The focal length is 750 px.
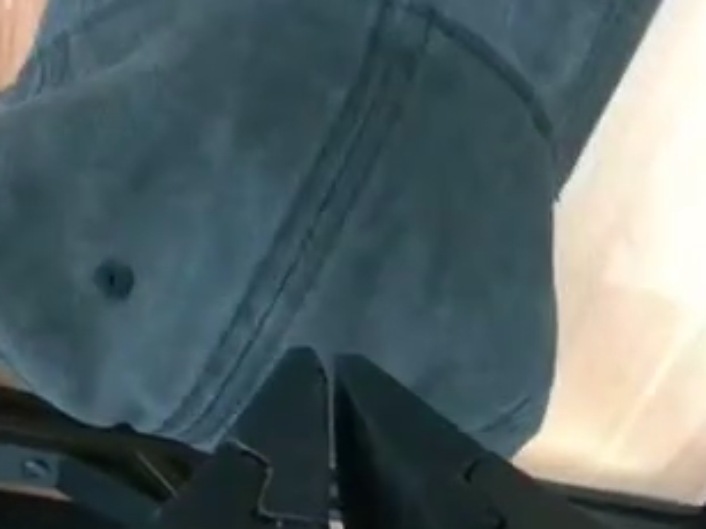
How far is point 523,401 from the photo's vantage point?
18.7 cm

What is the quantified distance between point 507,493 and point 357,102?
4.25 inches

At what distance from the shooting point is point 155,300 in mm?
164

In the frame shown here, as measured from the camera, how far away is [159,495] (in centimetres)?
25.4

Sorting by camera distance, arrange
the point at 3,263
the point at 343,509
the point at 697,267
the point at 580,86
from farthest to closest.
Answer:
the point at 697,267 → the point at 580,86 → the point at 3,263 → the point at 343,509

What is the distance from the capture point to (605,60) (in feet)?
0.627

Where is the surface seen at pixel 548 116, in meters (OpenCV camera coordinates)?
(0.046, -0.036, 0.185)

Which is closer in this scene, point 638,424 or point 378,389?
point 378,389

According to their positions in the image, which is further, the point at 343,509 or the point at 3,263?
the point at 3,263

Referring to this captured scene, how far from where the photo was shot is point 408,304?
0.172m

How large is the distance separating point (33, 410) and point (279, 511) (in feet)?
0.746

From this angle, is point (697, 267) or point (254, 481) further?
point (697, 267)

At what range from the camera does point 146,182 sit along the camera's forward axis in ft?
0.517

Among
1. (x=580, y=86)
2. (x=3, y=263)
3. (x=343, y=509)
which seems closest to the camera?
(x=343, y=509)

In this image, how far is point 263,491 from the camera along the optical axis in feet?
0.215

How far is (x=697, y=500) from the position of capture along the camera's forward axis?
0.328m

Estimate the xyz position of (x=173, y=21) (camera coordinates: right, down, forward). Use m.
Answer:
(-0.039, -0.052, 0.157)

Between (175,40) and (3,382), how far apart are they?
0.533 feet

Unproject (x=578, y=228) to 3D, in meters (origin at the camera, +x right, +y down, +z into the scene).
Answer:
(0.072, -0.012, 0.249)

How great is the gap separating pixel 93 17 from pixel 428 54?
0.075 metres

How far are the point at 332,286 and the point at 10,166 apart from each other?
7.4 cm

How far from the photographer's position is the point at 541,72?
0.179m

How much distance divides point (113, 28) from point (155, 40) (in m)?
0.012
